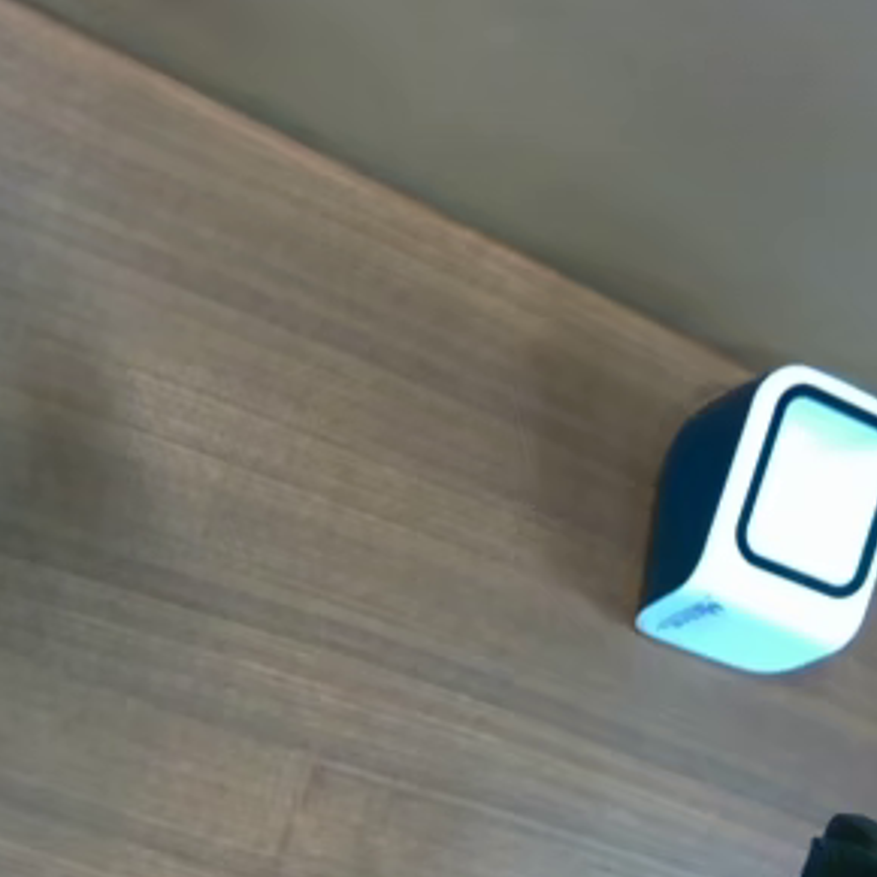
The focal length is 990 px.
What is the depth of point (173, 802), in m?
0.381
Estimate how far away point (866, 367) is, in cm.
52.1
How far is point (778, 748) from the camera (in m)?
0.479
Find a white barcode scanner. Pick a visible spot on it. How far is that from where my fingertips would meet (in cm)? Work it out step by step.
Where the fingertips would meet: at (314, 874), depth ≈ 9.5 cm
White barcode scanner: at (787, 467), depth ≈ 42.6 cm
Forward = object depth − fingertip depth = 42.6 − 9.5 = 33.1 cm
Right of the fingertips ≈ 20.3 cm
Down from the fingertips ≈ -6.0 cm
Distance = √(forward² + right² + down²) = √(33.1² + 20.3² + (-6.0)²) = 39.3 cm
